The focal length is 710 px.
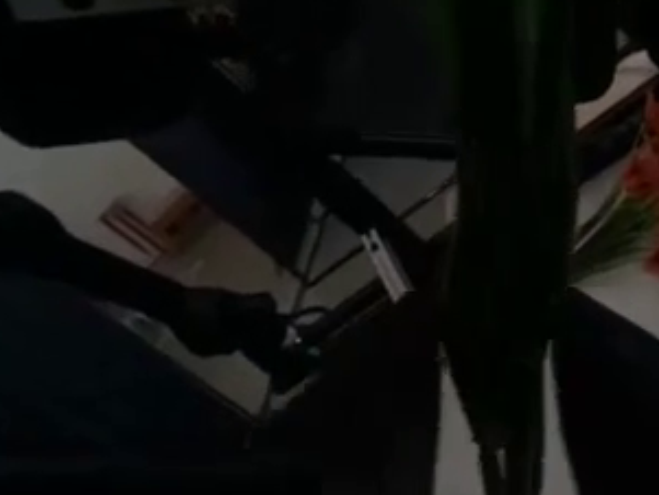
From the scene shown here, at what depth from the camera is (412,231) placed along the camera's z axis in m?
0.796

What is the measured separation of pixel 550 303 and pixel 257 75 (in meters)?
0.075

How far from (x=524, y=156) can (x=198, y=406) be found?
9.921 feet

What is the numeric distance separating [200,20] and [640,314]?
1.515 ft

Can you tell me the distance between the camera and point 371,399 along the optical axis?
0.071 metres

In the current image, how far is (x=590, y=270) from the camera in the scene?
23.72 inches

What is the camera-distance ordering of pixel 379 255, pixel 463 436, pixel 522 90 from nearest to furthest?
pixel 522 90 → pixel 463 436 → pixel 379 255

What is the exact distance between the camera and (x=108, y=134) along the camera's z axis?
0.548ft

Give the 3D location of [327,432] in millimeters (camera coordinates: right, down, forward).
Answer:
(0, 16, 65)

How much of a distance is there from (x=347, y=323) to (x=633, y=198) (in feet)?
1.418

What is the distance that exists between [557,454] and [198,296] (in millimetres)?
496

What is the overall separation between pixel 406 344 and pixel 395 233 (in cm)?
70.0

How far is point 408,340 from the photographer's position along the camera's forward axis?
0.085 m

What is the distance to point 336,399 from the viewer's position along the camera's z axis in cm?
7.1

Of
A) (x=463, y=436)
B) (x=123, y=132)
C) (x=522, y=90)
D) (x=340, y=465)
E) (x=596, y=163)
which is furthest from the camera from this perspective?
(x=596, y=163)

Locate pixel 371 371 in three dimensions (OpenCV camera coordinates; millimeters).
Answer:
(5, 13, 77)

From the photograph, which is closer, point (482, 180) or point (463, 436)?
point (482, 180)

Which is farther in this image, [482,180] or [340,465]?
[482,180]

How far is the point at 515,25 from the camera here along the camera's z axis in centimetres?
7.8

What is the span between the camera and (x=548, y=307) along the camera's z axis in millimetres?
95

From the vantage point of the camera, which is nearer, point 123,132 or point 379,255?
point 123,132

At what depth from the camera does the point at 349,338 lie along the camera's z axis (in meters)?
0.910

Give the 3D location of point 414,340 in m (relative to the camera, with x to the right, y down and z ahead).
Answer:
(0.010, 0.011, 0.086)
